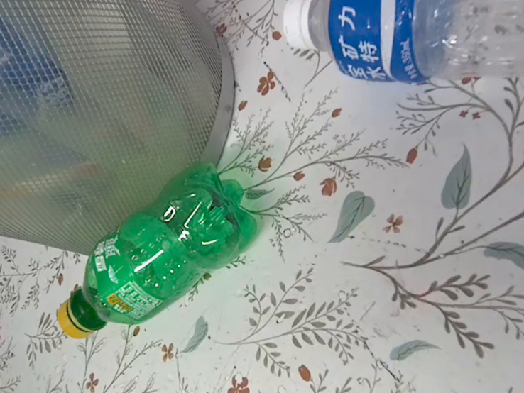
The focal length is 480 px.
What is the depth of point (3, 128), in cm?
25.6
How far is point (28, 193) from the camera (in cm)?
29.6
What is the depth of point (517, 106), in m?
0.243
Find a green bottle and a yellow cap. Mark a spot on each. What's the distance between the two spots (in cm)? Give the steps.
Green bottle: pixel (183, 237), depth ≈ 28.9 cm
Yellow cap: pixel (69, 325), depth ≈ 34.4 cm
Gap in the image plane ≈ 10.9 cm
Depth gap = 34.4 - 28.9 = 5.5 cm
Total distance = √(gap in the image plane² + depth gap²) = √(10.9² + 5.5²) = 12.2 cm
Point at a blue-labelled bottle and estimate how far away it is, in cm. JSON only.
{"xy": [396, 24], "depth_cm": 23.1}
